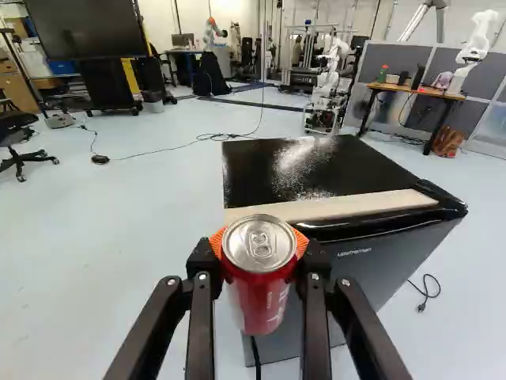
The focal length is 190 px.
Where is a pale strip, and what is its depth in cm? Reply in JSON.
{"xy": [396, 199], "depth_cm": 38.7}
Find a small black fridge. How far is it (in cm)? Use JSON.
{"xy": [380, 218], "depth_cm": 34.9}
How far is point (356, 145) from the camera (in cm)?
61.6
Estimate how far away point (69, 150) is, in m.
2.426
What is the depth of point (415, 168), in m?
2.214
